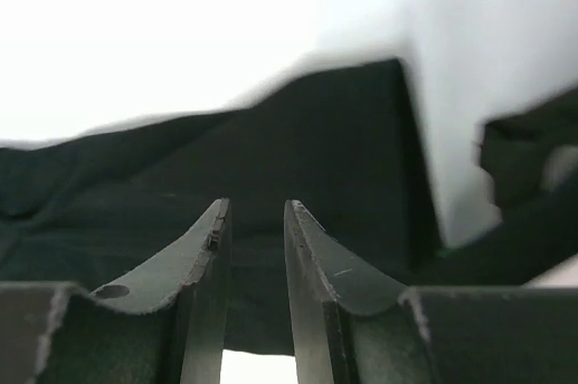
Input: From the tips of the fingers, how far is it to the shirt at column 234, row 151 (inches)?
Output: 5.8in.
